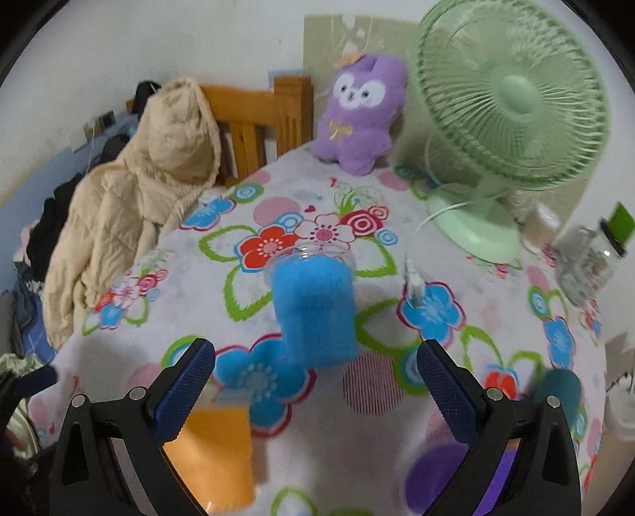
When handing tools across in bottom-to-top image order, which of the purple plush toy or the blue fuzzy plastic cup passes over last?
the purple plush toy
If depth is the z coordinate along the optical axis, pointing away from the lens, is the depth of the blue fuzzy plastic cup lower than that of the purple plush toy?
yes
